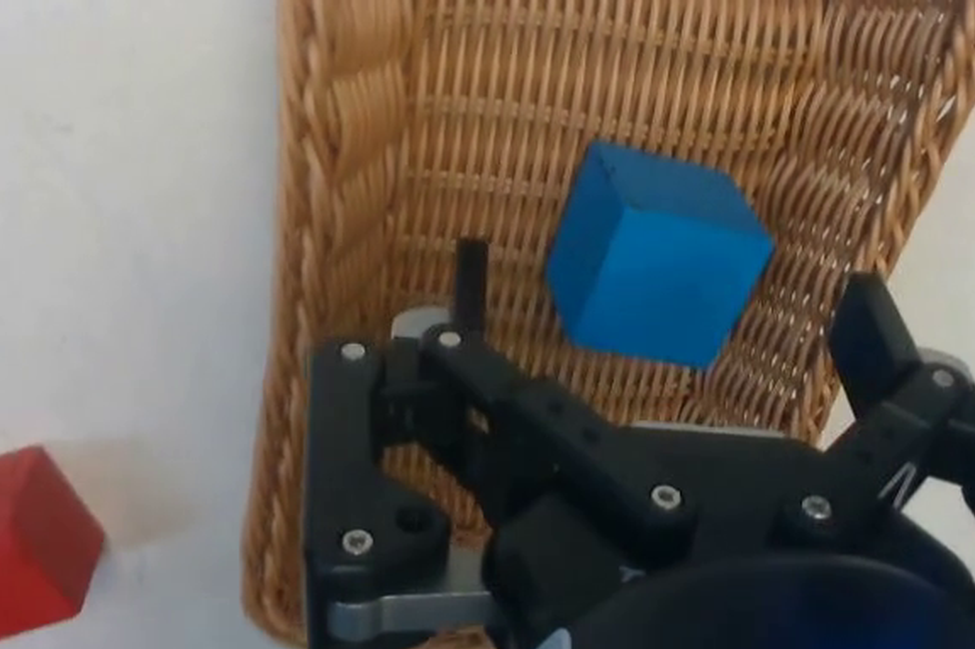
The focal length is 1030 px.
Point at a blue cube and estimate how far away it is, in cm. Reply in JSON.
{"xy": [658, 256], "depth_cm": 30.8}
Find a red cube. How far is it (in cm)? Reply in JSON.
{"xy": [38, 543], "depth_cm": 37.6}
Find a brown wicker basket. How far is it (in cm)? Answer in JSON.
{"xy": [351, 204], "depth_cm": 31.1}
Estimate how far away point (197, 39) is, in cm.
32.1
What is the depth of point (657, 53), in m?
0.33
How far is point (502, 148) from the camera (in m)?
0.34
